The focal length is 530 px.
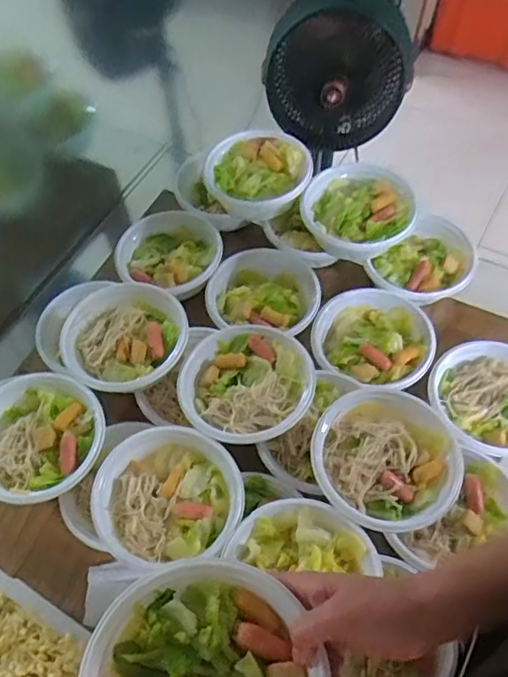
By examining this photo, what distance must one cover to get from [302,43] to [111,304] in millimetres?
495

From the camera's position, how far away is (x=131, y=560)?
524 mm

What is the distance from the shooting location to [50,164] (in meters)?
0.906

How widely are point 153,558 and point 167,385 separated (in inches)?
9.62

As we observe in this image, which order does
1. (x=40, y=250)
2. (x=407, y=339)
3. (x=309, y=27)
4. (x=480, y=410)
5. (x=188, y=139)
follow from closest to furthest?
(x=480, y=410), (x=407, y=339), (x=309, y=27), (x=40, y=250), (x=188, y=139)

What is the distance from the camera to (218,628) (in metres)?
0.336

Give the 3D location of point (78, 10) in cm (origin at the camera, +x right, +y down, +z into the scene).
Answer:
(-30.7, -55.8, 99.1)

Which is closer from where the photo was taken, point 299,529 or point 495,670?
point 495,670

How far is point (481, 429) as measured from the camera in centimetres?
67.4

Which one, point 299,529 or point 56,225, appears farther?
point 56,225

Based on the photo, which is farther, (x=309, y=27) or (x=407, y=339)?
(x=309, y=27)

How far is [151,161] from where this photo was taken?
100.8 centimetres

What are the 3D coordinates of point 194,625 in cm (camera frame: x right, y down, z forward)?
(-4.1, 19.8, 33.8)

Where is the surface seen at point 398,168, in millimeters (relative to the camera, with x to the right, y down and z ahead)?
(485, -560, 1922)

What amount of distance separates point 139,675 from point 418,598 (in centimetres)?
19.6

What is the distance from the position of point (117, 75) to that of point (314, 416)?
804 millimetres

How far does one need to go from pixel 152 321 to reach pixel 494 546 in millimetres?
489

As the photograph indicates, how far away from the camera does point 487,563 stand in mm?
336

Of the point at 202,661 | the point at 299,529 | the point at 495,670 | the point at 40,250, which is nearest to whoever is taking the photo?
the point at 202,661

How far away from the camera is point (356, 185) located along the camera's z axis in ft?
2.611

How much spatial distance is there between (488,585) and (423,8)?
145.1 cm

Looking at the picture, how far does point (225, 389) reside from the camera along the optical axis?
651 millimetres

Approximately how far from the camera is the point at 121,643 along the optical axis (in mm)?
337
